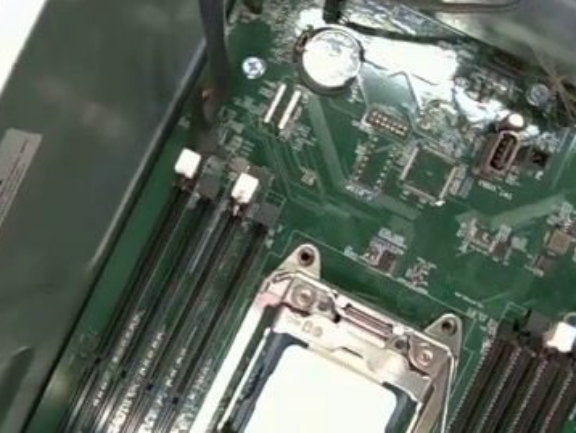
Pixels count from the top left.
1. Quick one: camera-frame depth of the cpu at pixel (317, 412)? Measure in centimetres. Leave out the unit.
22.3
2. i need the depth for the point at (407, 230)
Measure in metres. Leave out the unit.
0.229
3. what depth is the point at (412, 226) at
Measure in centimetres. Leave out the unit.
22.9
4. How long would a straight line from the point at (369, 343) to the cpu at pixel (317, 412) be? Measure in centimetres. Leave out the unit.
3.0
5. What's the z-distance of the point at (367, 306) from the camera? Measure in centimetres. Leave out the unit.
22.4
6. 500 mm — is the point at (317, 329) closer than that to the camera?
Yes.
